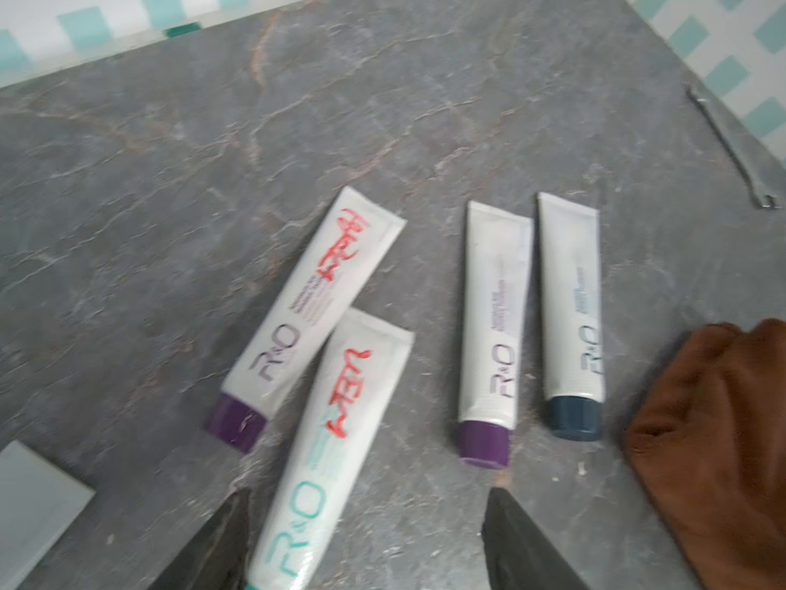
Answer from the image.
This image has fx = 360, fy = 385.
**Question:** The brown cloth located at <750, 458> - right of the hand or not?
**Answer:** Yes.

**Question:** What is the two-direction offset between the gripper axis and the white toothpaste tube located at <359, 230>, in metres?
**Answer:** Shift 0.003 metres left and 0.029 metres up.

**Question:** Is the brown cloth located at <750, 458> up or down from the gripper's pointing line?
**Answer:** Move down.

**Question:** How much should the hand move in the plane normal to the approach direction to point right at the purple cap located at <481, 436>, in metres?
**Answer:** Move the gripper 0.062 metres right and 0.051 metres down.

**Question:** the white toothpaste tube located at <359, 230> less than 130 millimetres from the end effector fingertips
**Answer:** No.

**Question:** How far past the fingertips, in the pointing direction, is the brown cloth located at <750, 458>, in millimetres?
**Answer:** It's 93 millimetres.

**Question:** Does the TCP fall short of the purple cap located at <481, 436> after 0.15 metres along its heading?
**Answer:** No.

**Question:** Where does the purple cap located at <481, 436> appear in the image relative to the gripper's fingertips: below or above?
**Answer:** In the image, the purple cap located at <481, 436> is above the gripper's fingertips.

